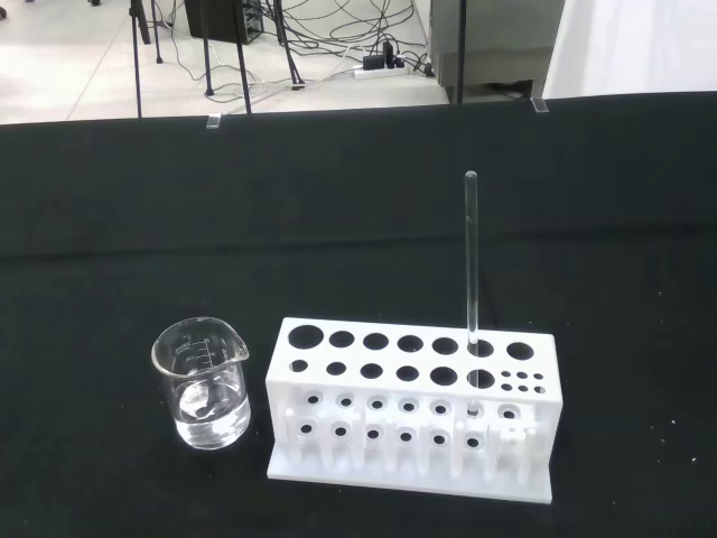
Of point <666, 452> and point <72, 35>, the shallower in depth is point <666, 452>.
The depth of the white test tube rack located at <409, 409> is fifty-five centimetres.
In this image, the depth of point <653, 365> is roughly sixty-six centimetres.
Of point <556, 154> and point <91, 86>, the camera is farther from point <91, 86>.
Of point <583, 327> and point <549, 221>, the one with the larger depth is point <549, 221>.
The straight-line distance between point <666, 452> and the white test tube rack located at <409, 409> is twenty-two centimetres.
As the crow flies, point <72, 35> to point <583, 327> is three hundred twenty-eight centimetres.
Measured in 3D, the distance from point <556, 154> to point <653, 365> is thirty-nine centimetres.
